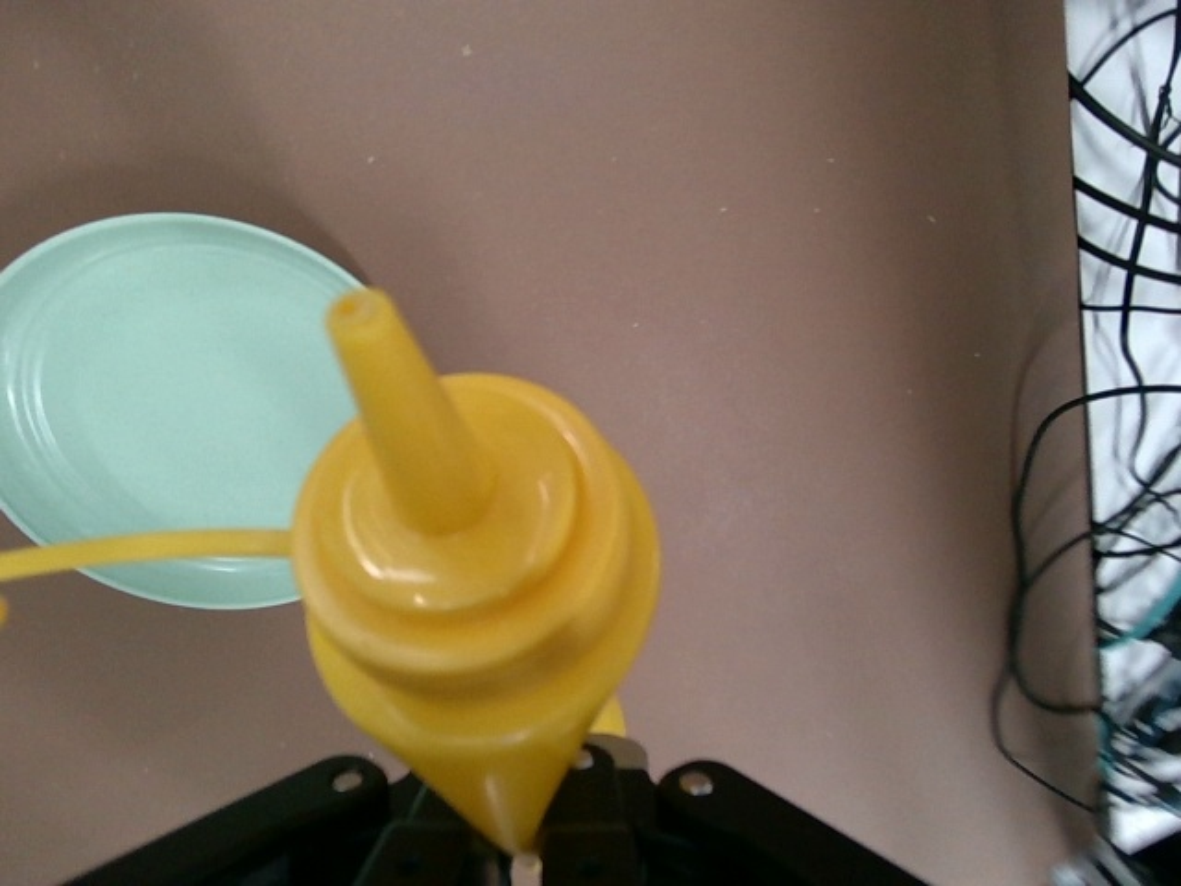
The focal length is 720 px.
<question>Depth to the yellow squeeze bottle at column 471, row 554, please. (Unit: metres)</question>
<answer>It's 0.086 metres away.</answer>
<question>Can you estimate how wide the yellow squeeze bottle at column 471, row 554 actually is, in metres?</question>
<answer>I'd say 0.052 metres.</answer>
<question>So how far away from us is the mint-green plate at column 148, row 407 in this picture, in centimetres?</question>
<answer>Somewhere near 33.4 centimetres.</answer>
